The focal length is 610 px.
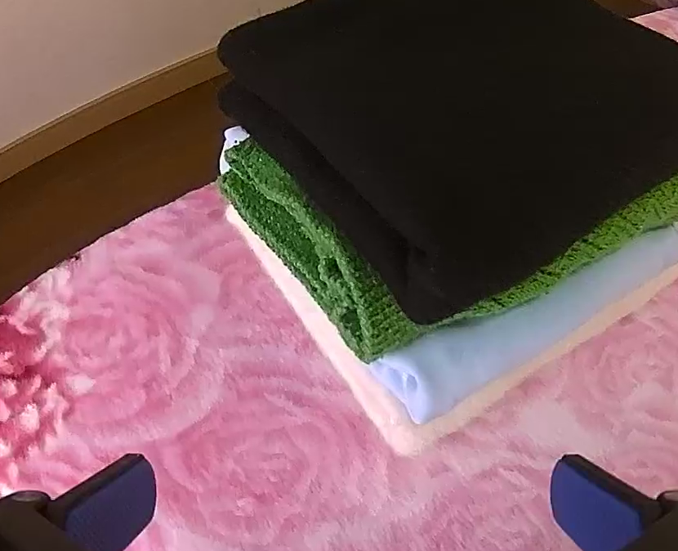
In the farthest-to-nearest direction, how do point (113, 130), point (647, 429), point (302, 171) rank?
point (113, 130) > point (647, 429) > point (302, 171)

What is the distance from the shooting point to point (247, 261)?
1.387ft

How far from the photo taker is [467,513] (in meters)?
0.34

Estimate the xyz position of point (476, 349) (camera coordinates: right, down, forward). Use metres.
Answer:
(0.070, 0.037, 0.305)

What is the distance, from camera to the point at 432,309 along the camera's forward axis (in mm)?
255

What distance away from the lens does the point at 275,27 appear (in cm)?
31.4

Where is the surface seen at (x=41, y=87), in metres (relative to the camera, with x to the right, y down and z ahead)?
(-0.611, -0.393, 1.110)

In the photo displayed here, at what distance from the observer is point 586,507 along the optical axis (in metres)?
0.11

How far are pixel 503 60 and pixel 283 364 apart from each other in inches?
8.87

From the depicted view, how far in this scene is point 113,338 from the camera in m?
0.39

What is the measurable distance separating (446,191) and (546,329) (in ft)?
0.38

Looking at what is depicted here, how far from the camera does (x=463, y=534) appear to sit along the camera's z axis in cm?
33.6

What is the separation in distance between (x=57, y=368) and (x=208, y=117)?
1036mm

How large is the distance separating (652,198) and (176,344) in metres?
0.31

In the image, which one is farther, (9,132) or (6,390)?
(9,132)

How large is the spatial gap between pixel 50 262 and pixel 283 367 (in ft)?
2.85

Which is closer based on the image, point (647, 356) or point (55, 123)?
point (647, 356)

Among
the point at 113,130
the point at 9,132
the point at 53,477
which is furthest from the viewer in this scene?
the point at 113,130

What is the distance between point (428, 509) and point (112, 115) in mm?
1190

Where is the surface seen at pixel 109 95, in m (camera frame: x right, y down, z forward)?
(-0.503, -0.400, 1.234)

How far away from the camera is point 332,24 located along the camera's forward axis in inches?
12.42

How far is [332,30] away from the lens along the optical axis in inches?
12.33

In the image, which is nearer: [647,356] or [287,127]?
[287,127]
